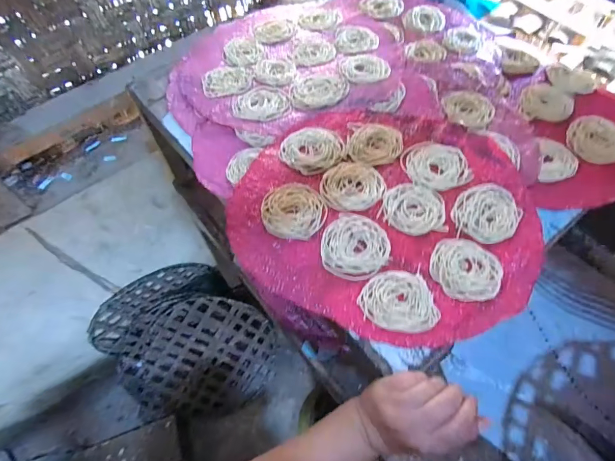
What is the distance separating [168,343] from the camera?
1.198m

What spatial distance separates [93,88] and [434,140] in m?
0.714

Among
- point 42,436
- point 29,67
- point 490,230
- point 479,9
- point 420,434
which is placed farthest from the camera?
point 42,436

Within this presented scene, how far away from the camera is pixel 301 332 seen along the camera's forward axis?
2.028ft

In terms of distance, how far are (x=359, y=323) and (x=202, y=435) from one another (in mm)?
1069

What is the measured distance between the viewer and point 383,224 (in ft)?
1.452

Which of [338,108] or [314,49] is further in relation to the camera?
[314,49]

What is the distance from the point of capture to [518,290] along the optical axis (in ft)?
1.314

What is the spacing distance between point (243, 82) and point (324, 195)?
0.250m

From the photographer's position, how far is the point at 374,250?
0.427 metres

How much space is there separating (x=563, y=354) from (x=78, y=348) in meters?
1.207

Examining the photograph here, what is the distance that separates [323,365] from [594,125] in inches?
20.35

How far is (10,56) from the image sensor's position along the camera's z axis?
0.690m

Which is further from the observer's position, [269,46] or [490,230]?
[269,46]

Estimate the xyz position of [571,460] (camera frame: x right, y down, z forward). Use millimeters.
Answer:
(365, 318, 521)

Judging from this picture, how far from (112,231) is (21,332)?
14.31 inches

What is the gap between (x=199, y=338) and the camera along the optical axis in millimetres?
1229

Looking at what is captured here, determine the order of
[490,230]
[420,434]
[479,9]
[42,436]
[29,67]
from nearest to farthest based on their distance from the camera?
[420,434] → [490,230] → [29,67] → [479,9] → [42,436]

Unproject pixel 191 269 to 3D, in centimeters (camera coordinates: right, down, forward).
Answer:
(-37.0, 12.6, 119.9)

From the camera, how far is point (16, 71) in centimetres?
70.7

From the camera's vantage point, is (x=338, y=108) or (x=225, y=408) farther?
(x=225, y=408)

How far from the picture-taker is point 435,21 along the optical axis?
0.651m

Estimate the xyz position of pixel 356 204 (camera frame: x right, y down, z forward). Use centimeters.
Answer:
(5.8, -3.2, 45.3)
